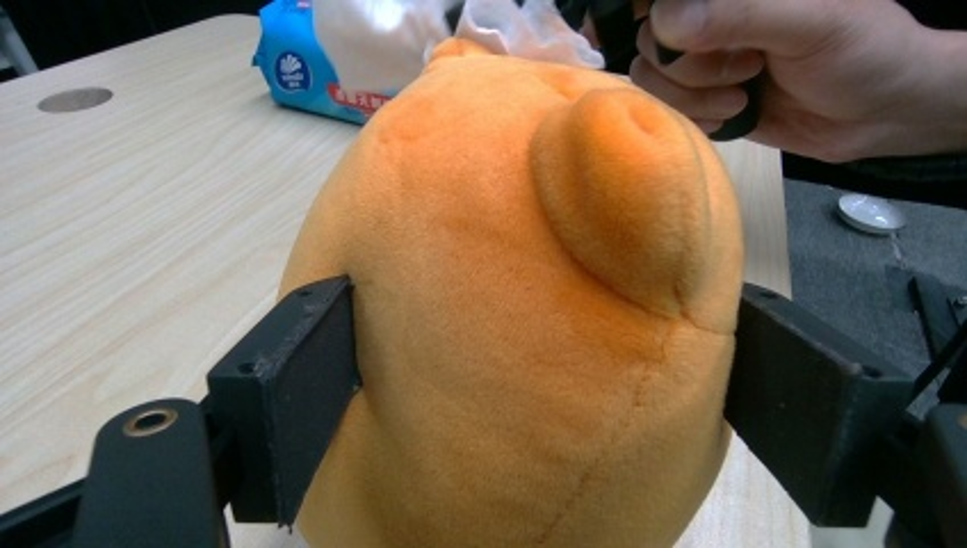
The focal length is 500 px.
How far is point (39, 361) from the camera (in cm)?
20.0
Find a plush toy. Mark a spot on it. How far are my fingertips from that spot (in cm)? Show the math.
Where the fingertips would meet: pixel (525, 307), depth ≈ 11.4 cm
Plush toy: pixel (514, 320), depth ≈ 7.6 cm
Forward = object depth - fingertip depth = 7.6 - 11.4 = -3.8 cm
Right of the fingertips ≈ -0.5 cm
Down from the fingertips ≈ 0.0 cm
Straight-line distance = √(forward² + right² + down²) = √((-3.8)² + (-0.5)² + 0.0²) = 3.8 cm
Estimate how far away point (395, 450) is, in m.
0.083
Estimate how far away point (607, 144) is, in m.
0.069
